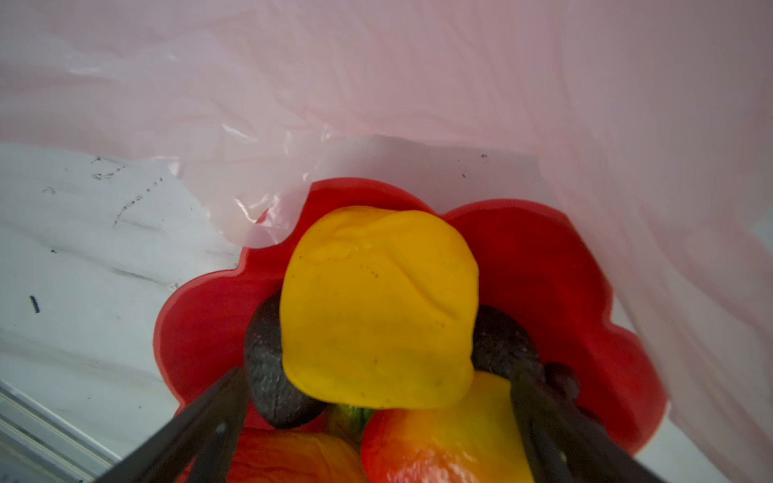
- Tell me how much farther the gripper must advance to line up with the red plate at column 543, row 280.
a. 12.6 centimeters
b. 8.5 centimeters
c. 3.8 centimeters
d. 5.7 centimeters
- c
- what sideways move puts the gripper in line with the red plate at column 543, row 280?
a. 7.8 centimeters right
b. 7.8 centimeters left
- a
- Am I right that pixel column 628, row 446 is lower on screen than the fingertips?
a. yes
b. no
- a
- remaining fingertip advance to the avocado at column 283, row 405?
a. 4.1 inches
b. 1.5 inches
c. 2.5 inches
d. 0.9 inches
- d
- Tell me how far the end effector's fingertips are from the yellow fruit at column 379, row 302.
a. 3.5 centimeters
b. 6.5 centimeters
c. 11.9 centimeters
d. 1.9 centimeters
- a
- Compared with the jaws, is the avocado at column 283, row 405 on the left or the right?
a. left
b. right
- a
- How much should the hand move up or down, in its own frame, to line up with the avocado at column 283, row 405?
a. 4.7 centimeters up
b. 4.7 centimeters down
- b
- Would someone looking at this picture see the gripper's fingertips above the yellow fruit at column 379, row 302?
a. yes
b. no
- b
